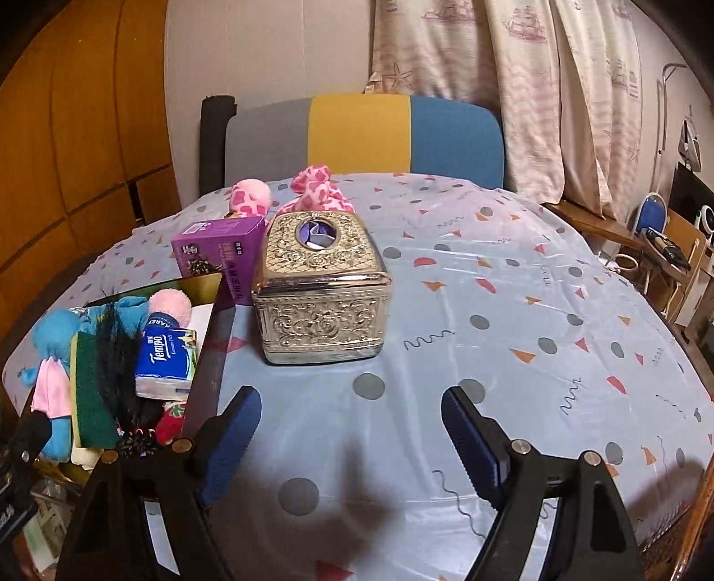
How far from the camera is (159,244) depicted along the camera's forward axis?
0.545 metres

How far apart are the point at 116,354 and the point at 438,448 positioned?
0.284m

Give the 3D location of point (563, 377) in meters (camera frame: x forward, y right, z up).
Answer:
(0.250, 0.246, -0.097)

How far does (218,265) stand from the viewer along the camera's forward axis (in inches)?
12.47

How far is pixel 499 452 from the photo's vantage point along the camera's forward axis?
0.210ft

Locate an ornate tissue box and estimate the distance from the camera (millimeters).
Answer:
(320, 290), 221 millimeters

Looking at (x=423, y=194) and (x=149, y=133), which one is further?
(x=149, y=133)

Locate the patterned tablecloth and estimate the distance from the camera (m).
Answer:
(492,312), 0.351 m

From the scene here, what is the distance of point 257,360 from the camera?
0.890 ft

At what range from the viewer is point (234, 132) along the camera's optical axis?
0.956 meters

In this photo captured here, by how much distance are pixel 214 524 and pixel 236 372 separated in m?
0.155

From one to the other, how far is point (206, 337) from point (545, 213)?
0.921m

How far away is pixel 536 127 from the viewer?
0.818 meters

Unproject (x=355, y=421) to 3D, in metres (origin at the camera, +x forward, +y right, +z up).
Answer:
(0.218, -0.001, -0.111)

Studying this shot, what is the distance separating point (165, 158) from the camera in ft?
3.763

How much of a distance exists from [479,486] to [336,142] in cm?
106.4

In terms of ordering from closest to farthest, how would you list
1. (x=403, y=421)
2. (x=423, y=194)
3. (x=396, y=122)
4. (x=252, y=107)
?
(x=403, y=421), (x=423, y=194), (x=396, y=122), (x=252, y=107)

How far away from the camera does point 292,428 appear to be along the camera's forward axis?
20.9 cm

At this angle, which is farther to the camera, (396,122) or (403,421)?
(396,122)
